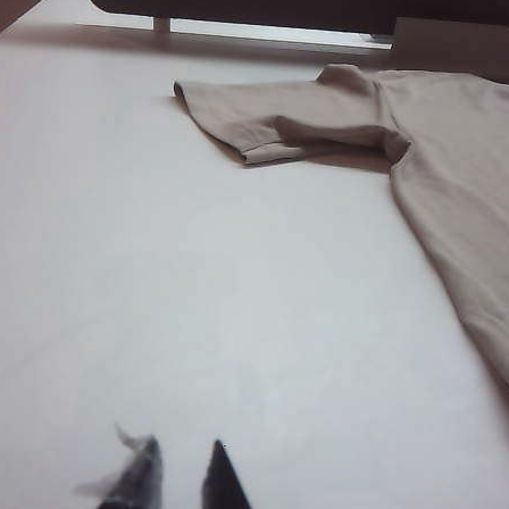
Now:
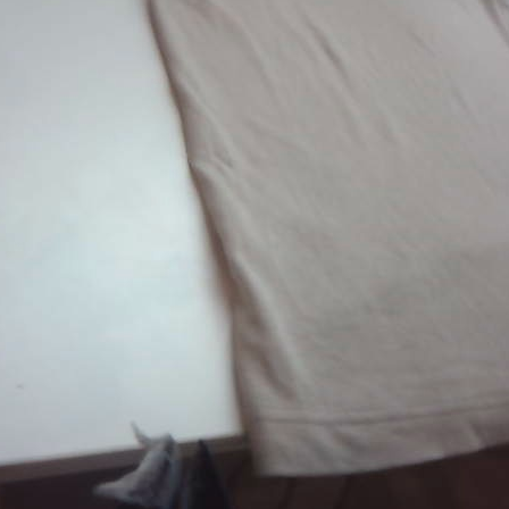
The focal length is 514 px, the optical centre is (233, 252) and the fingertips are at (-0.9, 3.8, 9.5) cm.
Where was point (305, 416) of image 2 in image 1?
out of view
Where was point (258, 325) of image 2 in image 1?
out of view
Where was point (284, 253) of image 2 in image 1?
out of view
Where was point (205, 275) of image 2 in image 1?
[500, 420]
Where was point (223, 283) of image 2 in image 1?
out of view
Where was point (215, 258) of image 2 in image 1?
[506, 403]
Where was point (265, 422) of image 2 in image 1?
out of view
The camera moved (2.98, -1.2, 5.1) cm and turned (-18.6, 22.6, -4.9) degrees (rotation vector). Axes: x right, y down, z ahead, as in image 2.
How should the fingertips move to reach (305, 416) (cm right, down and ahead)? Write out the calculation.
Same point in image 1: out of view, so can't triangulate
Depth by eye ≈ 21.2 cm
Right of the camera = (x − centre x) × depth / focal length = (305 − 233) × 21.2 / 514 = 3.0 cm
Down from the camera = (y − centre y) × depth / focal length = (416 − 252) × 21.2 / 514 = 6.8 cm
From the fingertips = (right, down, depth) − fingertips = (3.0, 6.8, 21.2) − (-0.9, 3.8, 9.5) = (3.9, 3.0, 11.7) cm
If I closed now, would that point be between the fingertips? no
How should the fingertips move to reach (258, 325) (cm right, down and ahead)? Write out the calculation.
Same point in image 1: out of view, so can't triangulate
Depth by eye ≈ 22.5 cm
Right of the camera = (x − centre x) × depth / focal length = (258 − 233) × 22.5 / 514 = 1.1 cm
Down from the camera = (y − centre y) × depth / focal length = (325 − 252) × 22.5 / 514 = 3.2 cm
From the fingertips = (right, down, depth) − fingertips = (1.1, 3.2, 22.5) − (-0.9, 3.8, 9.5) = (2.0, -0.6, 13.0) cm
If I closed now, would that point be between the fingertips? no
